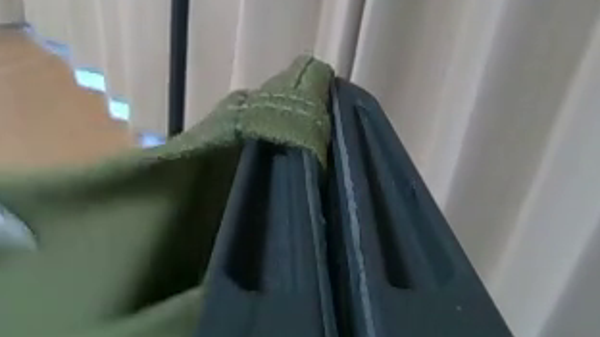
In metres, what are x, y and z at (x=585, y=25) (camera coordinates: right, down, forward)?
(0.303, -0.152, 0.669)

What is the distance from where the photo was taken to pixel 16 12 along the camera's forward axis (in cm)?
141.7

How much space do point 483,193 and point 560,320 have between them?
225 millimetres

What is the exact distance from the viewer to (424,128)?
90.6 cm

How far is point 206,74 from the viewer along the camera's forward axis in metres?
1.13

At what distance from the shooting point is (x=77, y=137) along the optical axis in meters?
1.42

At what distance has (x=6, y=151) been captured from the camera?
1.37 meters

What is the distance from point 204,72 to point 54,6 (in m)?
0.44

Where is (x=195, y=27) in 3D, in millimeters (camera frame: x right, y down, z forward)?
(-180, -243, 1064)

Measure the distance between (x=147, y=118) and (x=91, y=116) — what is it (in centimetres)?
21.6

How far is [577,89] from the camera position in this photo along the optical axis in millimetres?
725

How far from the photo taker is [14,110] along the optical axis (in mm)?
1463

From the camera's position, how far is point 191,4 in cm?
103.2

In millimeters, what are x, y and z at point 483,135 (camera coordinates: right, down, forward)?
(237, -43, 821)

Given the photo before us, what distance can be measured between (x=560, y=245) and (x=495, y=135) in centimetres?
18.9

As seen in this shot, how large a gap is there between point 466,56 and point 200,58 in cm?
50.2

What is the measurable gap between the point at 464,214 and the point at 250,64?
15.61 inches

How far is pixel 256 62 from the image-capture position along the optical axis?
3.222ft
